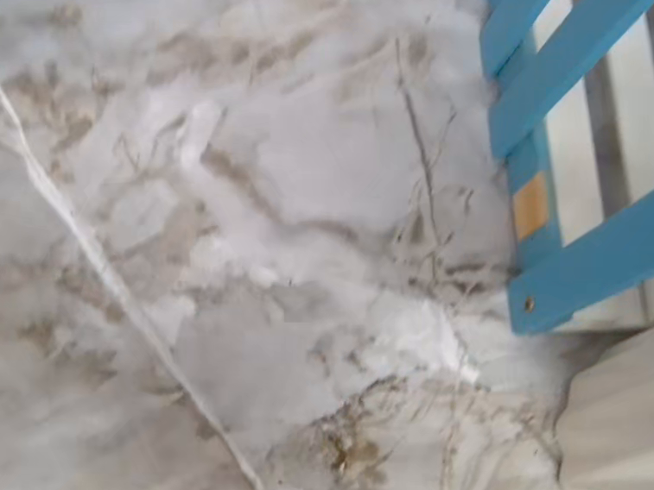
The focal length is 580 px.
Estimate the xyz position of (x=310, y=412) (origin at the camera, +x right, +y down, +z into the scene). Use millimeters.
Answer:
(-7, 59, 209)

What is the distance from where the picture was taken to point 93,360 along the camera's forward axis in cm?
19.8

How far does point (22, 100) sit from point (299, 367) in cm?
14.6

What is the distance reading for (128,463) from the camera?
188 mm

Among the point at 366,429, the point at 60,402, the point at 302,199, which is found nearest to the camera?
the point at 60,402

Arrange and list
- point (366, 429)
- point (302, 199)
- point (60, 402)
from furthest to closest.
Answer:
point (302, 199) > point (366, 429) > point (60, 402)

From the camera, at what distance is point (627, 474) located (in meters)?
0.19

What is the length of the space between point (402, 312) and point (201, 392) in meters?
0.08

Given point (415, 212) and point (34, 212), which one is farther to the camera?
point (415, 212)

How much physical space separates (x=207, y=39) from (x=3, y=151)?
9.3 centimetres

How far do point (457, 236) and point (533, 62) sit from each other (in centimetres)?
6.3

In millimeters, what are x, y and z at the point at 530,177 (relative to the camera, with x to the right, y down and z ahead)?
(77, -22, 245)

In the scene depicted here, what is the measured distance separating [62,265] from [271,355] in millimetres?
84

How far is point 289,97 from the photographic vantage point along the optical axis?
0.829ft

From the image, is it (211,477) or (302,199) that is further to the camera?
(302,199)

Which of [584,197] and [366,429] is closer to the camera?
[366,429]

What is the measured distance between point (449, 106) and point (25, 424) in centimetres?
20.7

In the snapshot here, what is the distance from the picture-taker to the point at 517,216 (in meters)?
0.25

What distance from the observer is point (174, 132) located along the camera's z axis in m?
0.24

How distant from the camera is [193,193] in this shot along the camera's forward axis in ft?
0.75

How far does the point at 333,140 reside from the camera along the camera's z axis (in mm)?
250

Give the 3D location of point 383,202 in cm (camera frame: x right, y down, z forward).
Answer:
(2.1, -1.4, 24.5)

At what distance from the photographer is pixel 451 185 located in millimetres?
254
